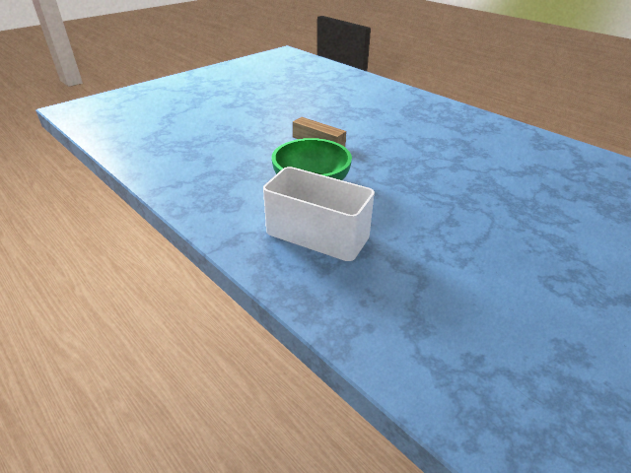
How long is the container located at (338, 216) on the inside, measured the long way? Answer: 4 inches
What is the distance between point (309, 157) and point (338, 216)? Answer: 7 inches
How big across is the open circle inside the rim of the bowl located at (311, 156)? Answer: 3 inches
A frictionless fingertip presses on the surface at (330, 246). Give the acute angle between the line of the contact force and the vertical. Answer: 90°
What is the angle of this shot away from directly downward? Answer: 51°
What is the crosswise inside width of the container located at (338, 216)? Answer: 2 inches
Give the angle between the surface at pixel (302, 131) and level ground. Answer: 89°
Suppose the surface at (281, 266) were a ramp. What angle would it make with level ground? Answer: 0°
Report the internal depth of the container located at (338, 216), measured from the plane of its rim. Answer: 2 inches
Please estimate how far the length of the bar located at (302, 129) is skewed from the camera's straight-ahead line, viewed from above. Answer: 54°
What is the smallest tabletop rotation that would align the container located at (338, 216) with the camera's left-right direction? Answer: 27°
